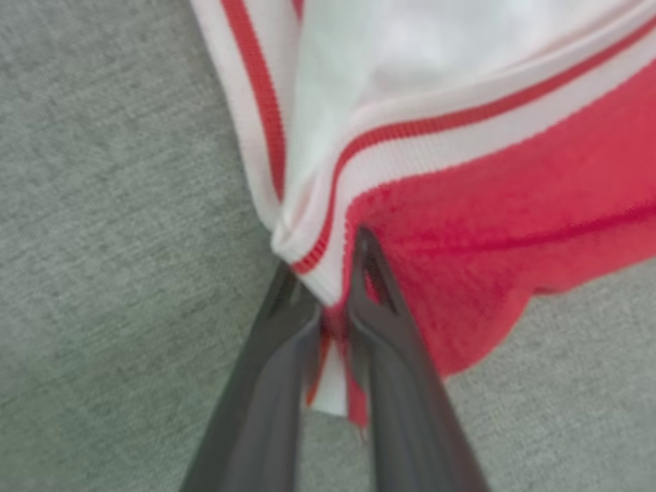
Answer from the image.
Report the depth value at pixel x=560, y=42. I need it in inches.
Maybe 3.5 in.
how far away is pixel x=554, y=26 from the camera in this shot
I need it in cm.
8.8 cm from the camera.
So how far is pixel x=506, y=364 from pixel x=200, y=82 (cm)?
Just about 9.2 cm.
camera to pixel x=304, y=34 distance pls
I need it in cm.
I'd say 8.2 cm.
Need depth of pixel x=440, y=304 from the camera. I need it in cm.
10.5 cm.
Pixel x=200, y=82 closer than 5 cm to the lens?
no
